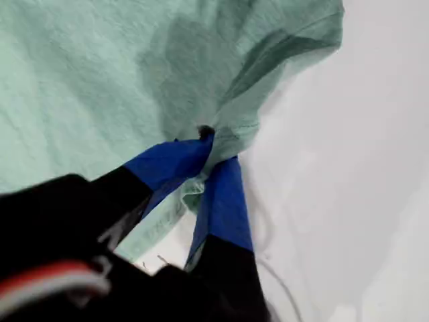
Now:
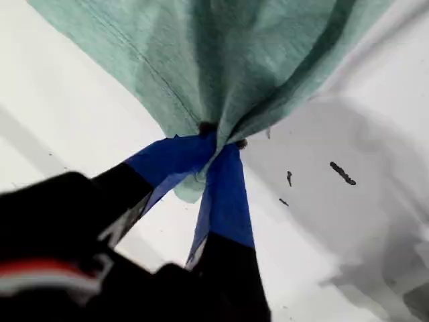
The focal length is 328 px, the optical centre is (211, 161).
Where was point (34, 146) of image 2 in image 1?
out of view
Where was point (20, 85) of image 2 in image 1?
out of view
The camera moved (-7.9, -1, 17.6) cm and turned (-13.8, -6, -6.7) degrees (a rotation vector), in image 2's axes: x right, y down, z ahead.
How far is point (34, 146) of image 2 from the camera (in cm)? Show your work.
Same point in image 1: out of view, so can't triangulate
Depth by eye ≈ 25.5 cm
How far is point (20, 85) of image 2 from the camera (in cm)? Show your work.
Same point in image 1: out of view, so can't triangulate
Depth by eye ≈ 22.2 cm
